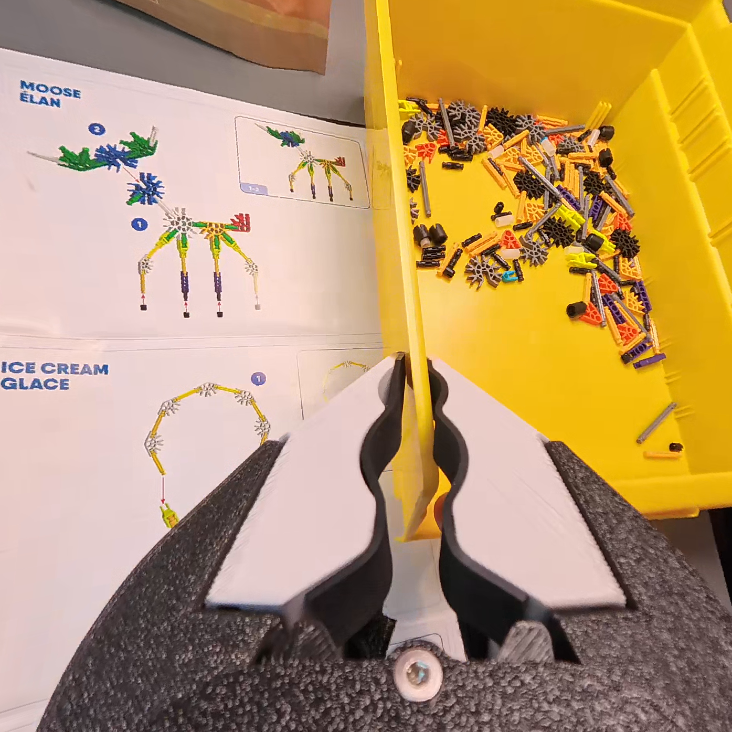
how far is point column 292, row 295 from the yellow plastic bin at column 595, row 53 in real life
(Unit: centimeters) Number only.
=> 24.6
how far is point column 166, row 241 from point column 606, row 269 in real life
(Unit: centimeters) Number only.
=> 25.8
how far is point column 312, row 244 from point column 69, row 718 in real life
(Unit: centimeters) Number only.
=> 22.6
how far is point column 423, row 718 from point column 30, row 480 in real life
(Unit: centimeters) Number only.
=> 20.1
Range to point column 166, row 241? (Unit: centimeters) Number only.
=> 23.8
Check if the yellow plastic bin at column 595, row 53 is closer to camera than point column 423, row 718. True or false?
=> false
